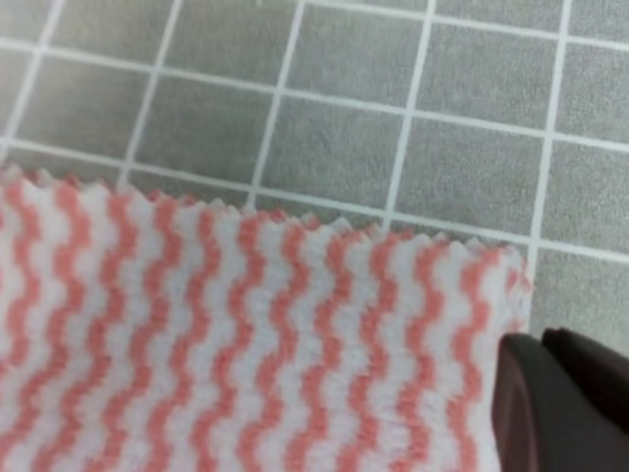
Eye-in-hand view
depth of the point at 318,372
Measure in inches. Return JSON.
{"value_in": 7.5}
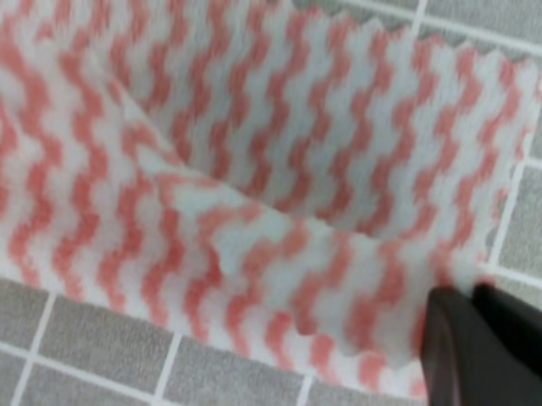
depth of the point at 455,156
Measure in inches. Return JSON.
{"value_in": 7.1}
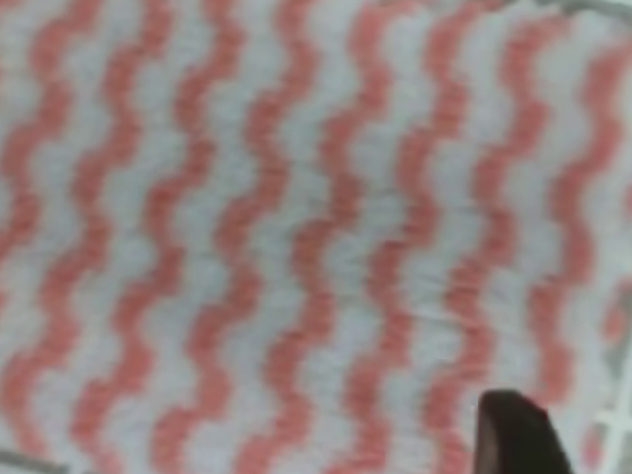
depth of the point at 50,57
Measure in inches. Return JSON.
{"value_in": 7.2}
